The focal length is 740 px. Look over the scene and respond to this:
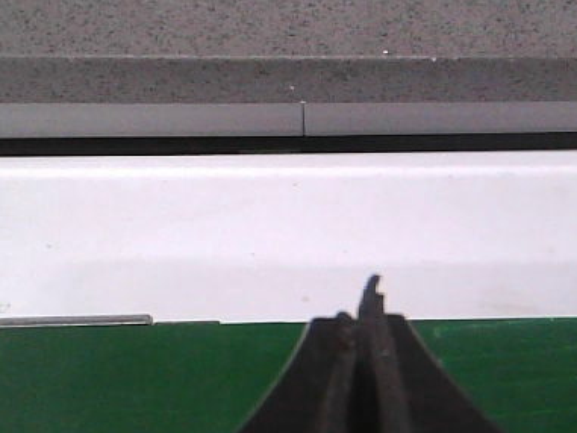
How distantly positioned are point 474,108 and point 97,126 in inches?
10.09

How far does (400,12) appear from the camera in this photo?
1.542ft

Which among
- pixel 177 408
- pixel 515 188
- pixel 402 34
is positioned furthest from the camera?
pixel 515 188

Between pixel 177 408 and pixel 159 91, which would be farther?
pixel 159 91

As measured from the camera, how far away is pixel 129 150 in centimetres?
53.1

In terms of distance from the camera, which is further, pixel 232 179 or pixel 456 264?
pixel 232 179

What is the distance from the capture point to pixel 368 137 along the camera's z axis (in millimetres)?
539

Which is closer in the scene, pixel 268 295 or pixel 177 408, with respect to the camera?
pixel 177 408

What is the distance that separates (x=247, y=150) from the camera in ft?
1.741

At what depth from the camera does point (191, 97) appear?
1.557 feet

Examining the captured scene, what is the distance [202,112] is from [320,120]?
0.079 meters

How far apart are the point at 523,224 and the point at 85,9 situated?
31.3cm

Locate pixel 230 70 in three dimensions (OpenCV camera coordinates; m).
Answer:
(-0.035, -0.089, 0.455)

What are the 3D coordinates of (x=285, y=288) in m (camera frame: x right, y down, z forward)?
(-0.002, 0.045, 0.464)

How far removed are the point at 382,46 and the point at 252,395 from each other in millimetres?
225

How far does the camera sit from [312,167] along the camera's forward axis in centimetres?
51.9

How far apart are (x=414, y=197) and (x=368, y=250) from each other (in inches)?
2.13

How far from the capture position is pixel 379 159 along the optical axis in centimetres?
52.2

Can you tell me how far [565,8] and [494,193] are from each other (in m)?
0.130

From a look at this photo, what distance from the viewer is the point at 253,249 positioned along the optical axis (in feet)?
1.577

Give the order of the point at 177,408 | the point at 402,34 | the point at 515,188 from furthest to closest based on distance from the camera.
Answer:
1. the point at 515,188
2. the point at 402,34
3. the point at 177,408

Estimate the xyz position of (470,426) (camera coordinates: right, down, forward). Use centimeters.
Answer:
(2.0, 2.3, 8.0)

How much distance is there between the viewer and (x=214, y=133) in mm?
525
